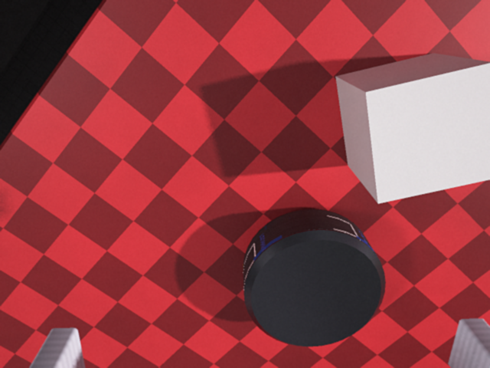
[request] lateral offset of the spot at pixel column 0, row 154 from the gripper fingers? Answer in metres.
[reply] Left by 0.146 metres
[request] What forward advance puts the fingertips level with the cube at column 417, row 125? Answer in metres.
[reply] 0.085 metres
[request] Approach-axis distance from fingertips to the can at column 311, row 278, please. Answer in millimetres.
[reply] 105 millimetres
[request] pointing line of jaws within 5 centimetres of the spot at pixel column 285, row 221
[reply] Yes
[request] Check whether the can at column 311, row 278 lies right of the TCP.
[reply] Yes
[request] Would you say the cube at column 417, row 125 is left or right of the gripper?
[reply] Right
